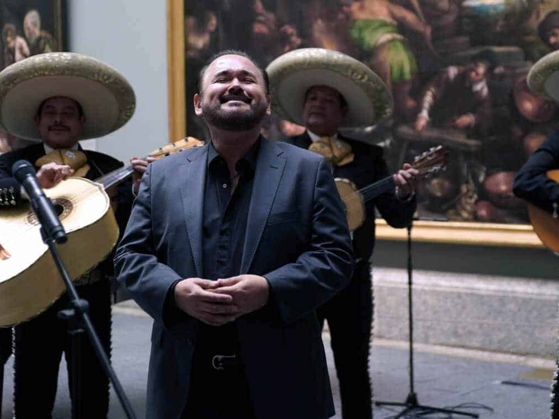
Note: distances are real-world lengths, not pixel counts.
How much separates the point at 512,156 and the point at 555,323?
4.14ft

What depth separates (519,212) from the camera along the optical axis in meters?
6.49

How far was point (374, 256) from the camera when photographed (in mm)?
7277

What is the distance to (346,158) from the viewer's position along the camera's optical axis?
443cm

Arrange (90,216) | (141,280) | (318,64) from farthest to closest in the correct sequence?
(318,64) > (90,216) > (141,280)

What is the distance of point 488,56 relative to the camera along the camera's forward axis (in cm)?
654

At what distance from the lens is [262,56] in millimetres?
7894

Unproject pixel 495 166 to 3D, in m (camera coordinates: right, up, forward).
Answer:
(1.63, 0.33, 6.59)

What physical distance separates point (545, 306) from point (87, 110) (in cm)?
358

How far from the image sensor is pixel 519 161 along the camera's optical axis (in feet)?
21.2

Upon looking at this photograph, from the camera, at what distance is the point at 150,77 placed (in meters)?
8.70

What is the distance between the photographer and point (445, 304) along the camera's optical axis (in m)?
6.68

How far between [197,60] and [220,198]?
591 cm

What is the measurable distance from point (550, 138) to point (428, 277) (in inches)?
107

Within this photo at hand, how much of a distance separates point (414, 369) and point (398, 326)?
87 centimetres

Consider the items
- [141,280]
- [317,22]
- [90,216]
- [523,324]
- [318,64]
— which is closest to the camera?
[141,280]

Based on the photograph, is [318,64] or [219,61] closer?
[219,61]

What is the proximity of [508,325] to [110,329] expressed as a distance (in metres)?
3.34

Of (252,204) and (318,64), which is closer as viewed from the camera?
(252,204)

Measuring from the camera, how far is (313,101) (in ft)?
14.7

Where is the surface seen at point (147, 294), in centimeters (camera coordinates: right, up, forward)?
(-36, -24, 245)

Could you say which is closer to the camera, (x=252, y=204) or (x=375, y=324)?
(x=252, y=204)

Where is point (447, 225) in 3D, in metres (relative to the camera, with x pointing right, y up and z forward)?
(1.31, -0.12, 6.84)
